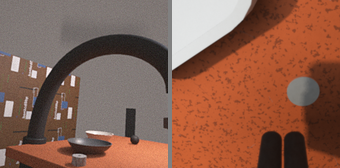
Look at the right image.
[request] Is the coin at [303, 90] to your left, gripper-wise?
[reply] no
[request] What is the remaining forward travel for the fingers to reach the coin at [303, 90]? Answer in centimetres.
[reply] 5.7 centimetres.
